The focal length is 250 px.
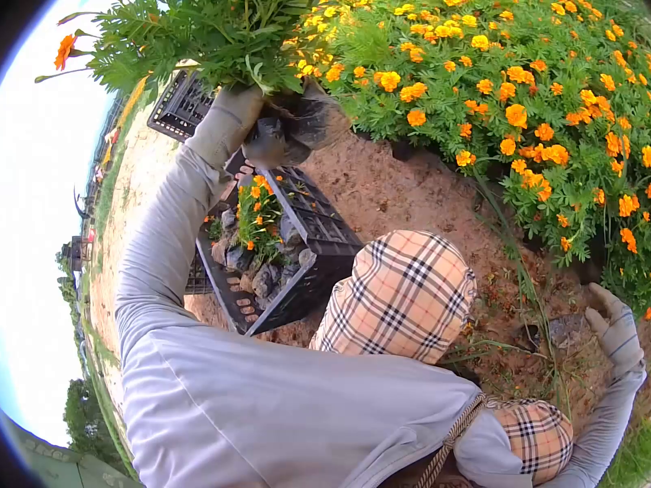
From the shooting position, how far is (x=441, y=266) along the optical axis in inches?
9.82

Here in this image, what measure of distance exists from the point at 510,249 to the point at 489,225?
85 millimetres

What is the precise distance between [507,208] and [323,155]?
0.629 m

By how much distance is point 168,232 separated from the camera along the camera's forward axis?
0.221 metres

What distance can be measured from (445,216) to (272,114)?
20.74 inches

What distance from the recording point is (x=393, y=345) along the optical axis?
0.930 feet

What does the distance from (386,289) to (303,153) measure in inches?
8.39

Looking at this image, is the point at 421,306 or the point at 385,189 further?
the point at 385,189

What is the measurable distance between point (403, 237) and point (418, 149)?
0.482m

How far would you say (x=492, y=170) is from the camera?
0.429 meters

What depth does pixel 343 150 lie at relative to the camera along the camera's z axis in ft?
2.666

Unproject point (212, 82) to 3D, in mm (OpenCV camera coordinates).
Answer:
(-109, -150, 181)

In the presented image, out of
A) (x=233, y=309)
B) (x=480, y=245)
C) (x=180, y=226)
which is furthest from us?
(x=233, y=309)

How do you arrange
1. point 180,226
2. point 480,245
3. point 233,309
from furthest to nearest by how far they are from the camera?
point 233,309 → point 480,245 → point 180,226

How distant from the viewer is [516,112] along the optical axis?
27.6 cm

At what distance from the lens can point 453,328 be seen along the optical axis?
0.888 ft

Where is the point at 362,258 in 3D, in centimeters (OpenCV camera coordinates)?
(5.1, 2.0, 34.1)

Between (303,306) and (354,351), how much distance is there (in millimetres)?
407

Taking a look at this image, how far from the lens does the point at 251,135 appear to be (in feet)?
0.838

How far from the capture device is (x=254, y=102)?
221 millimetres

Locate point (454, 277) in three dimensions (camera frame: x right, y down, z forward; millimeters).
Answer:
(141, 36, 247)
